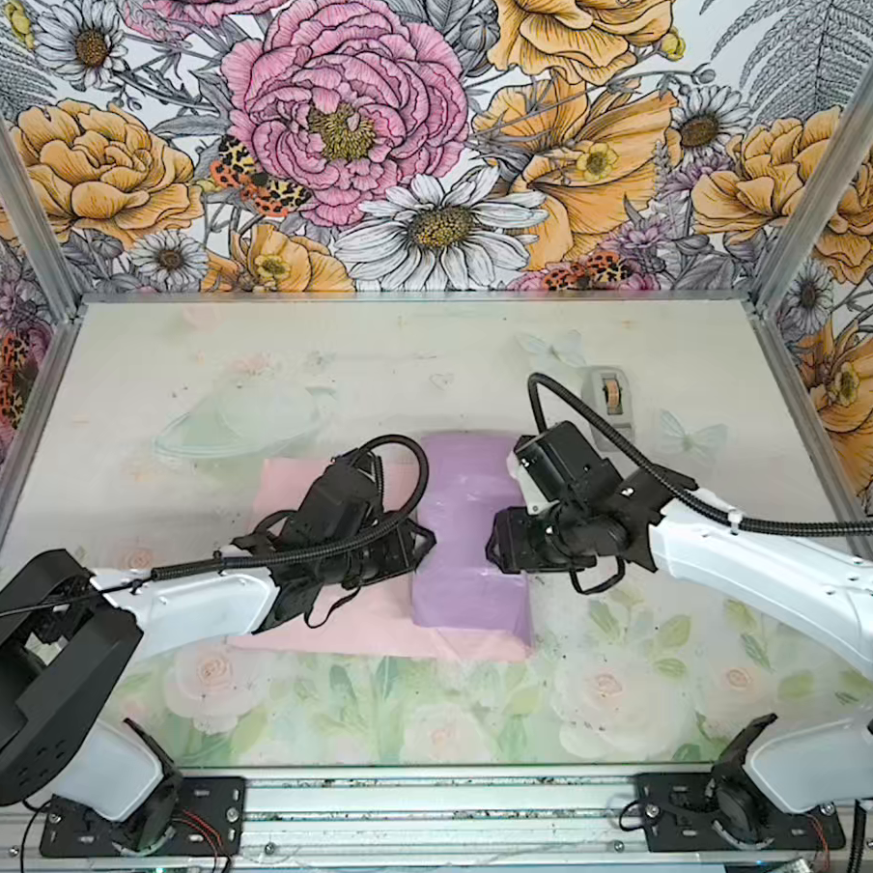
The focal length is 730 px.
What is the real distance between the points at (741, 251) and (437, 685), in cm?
86.7
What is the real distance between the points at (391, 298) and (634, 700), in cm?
73.3
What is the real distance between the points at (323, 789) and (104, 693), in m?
0.416
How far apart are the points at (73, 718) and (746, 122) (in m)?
1.082
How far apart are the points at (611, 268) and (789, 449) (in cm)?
39.9
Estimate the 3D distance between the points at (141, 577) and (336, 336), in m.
0.725
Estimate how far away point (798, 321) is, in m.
1.212
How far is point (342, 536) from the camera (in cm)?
71.1
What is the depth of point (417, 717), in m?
0.820
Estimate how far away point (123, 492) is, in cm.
100.9
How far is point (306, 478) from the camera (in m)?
1.024
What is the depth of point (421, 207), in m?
1.154
